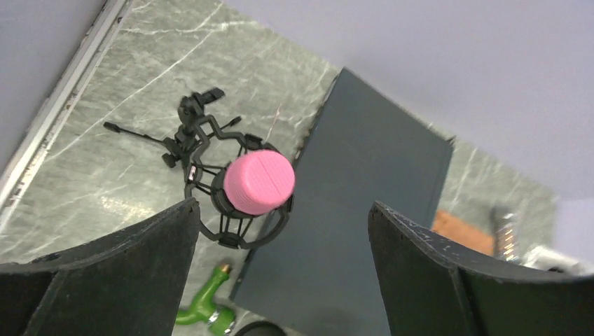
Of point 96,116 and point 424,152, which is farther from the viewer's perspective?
point 424,152

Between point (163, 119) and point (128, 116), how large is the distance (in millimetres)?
49

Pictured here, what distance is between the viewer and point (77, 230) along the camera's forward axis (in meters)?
0.406

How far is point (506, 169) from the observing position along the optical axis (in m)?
0.779

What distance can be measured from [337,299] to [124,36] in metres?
0.532

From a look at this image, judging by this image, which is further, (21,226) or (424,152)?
(424,152)

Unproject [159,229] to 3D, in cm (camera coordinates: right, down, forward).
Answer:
(-4.8, 2.1, 10.5)

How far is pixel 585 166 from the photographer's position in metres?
0.682

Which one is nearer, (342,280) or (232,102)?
(342,280)

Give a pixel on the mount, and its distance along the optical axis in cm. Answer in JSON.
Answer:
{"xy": [235, 217], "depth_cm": 24.2}

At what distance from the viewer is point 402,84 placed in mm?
611

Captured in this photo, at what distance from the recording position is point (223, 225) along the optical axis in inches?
10.27

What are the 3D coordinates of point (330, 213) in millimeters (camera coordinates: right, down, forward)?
(56, 71, 495)

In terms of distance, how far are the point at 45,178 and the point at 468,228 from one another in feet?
2.569

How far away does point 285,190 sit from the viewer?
197 mm

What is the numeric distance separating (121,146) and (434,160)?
55.6 cm

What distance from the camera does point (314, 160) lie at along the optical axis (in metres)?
0.501

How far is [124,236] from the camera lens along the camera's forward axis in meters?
0.094
